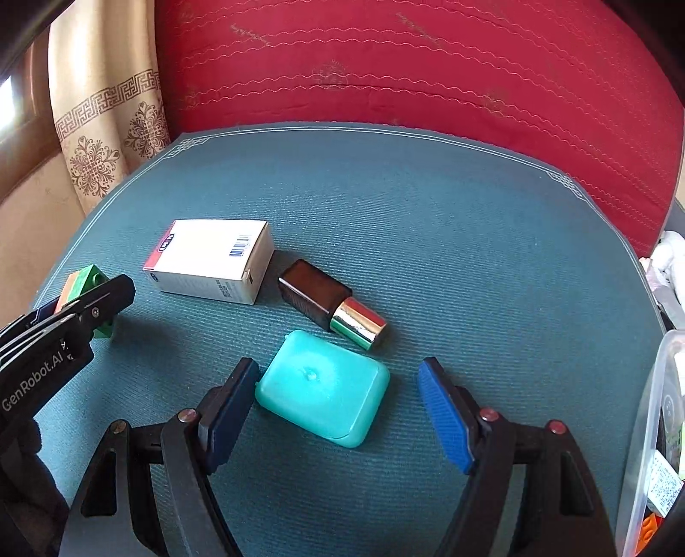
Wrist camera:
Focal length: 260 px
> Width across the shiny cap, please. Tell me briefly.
The shiny cap: about 1.6cm.
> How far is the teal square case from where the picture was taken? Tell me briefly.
Close to 9.6cm.
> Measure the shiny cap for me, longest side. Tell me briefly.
My estimate is 2.2cm.
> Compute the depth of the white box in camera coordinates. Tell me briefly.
I'd estimate 12.7cm.
